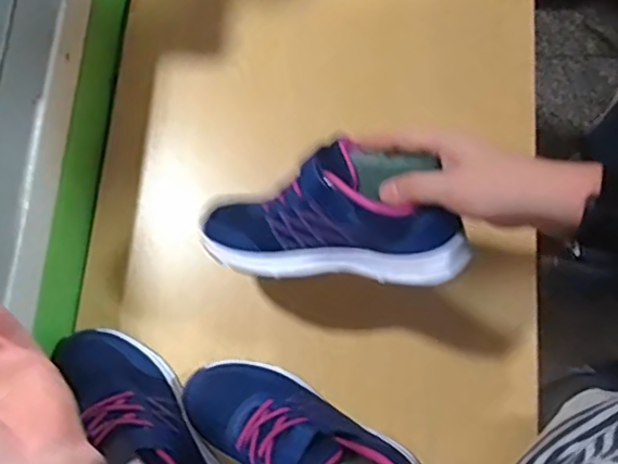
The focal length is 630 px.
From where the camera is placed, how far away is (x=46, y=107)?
58.5 centimetres

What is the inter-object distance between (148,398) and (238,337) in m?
0.11

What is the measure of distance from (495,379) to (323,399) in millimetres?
173

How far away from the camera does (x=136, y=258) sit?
67.7 cm

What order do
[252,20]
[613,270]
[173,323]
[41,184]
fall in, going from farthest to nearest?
[252,20] → [173,323] → [41,184] → [613,270]

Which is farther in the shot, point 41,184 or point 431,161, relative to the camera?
point 41,184

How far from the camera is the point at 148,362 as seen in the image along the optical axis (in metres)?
0.63

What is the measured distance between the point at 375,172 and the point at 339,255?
7.7 cm

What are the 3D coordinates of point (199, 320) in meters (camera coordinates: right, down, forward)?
(-0.113, 0.091, 0.661)

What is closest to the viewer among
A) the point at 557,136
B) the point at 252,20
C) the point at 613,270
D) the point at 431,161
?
the point at 613,270

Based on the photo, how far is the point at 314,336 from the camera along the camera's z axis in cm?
64.5

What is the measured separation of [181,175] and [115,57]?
16.1cm

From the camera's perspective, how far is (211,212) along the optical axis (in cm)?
57.9

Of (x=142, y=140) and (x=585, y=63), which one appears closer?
(x=142, y=140)

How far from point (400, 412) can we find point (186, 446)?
0.680ft

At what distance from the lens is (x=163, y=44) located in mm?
735

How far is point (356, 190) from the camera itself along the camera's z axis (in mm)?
499

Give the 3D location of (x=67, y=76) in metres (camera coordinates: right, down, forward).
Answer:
(-0.233, -0.151, 0.621)

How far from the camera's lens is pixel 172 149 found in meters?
0.71

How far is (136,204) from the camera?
0.69 m

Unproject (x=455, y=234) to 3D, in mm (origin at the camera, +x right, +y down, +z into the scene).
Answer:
(117, 2, 495)

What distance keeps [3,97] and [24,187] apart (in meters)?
0.09

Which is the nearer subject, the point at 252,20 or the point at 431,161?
the point at 431,161
